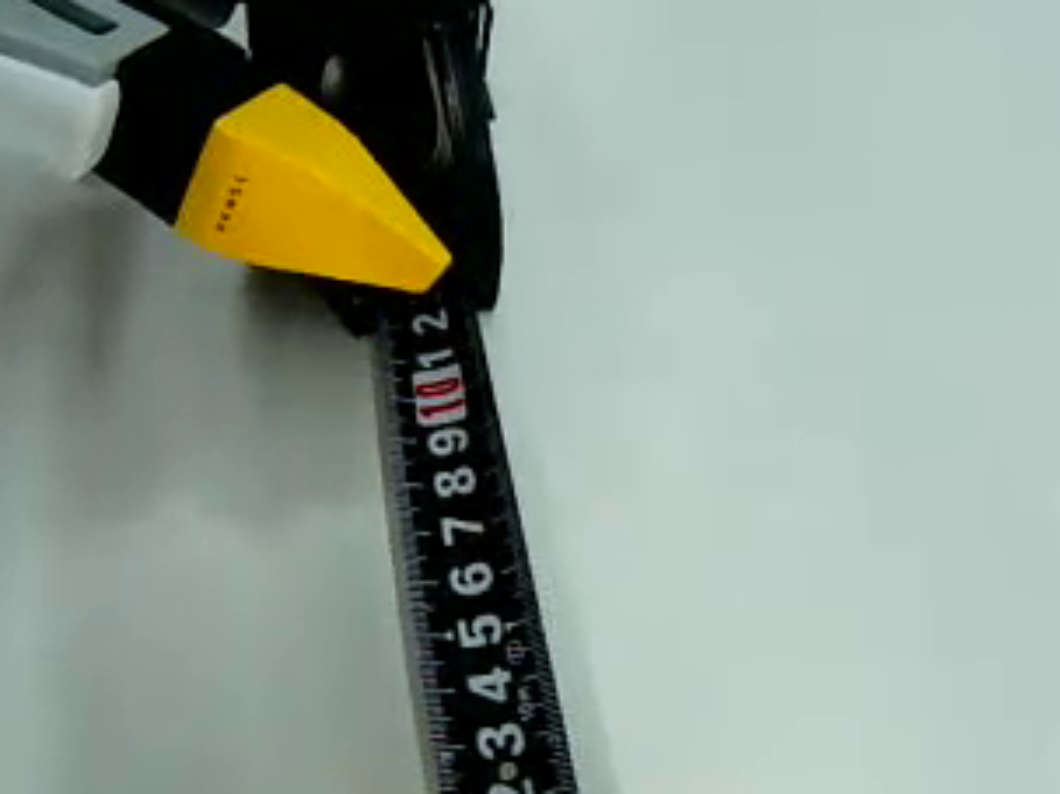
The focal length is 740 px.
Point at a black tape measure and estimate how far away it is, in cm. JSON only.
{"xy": [502, 764], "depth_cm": 11.0}
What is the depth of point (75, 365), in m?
0.18
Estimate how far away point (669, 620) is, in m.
0.14
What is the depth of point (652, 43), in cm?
20.9
